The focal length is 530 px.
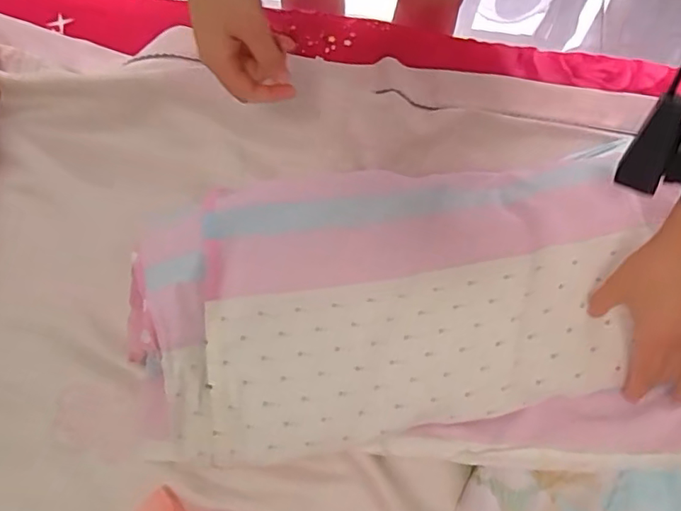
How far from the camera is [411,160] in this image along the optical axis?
1.898 feet

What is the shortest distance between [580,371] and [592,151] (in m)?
0.257

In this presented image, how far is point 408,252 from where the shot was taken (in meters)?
0.534

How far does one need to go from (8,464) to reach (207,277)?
0.896 ft

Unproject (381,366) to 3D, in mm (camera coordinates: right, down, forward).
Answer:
(39, 105, 509)

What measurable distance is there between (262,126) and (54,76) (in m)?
0.228

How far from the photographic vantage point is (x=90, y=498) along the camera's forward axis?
54.5 centimetres

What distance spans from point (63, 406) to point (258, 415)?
210 millimetres

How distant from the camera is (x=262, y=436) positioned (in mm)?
498

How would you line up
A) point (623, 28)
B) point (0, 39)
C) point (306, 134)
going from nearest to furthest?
point (306, 134) < point (0, 39) < point (623, 28)

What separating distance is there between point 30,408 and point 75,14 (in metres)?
0.465

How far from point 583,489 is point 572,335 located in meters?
0.136

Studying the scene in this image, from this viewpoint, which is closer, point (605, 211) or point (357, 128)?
point (605, 211)

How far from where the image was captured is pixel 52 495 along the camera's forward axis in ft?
1.770

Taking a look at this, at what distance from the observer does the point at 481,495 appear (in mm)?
507

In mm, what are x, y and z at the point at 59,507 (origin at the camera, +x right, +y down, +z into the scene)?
(-274, 246, 539)

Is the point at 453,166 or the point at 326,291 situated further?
the point at 453,166

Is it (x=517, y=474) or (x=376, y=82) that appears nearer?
(x=517, y=474)

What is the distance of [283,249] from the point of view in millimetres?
527

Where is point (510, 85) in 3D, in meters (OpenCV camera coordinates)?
(0.200, -0.201, 0.618)

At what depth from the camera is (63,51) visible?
60.7 cm

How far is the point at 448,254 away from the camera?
0.531 meters

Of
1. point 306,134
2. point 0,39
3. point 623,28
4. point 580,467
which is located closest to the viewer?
point 580,467
